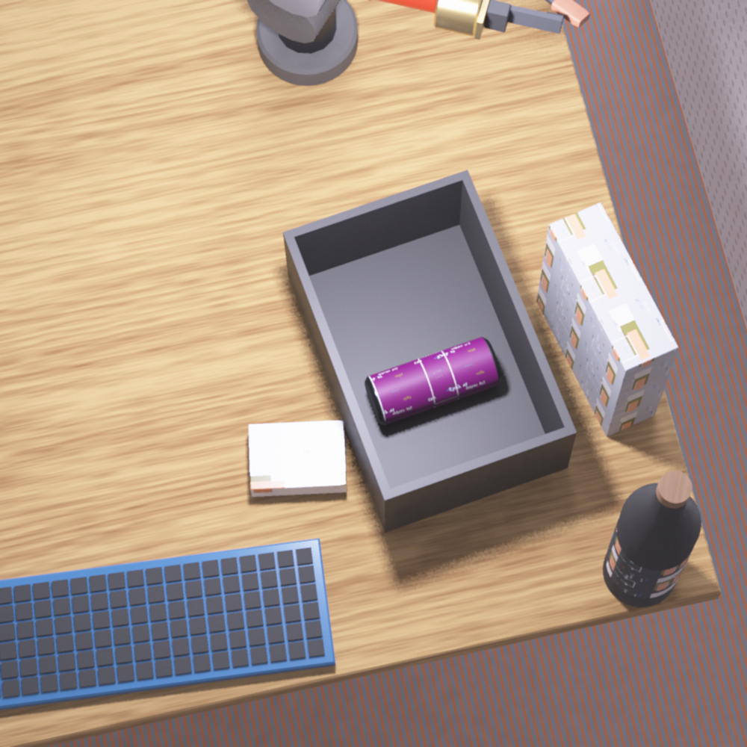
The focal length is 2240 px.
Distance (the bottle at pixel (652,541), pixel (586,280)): 0.26 m
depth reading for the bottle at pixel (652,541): 2.06 m
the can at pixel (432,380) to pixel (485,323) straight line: 0.11 m
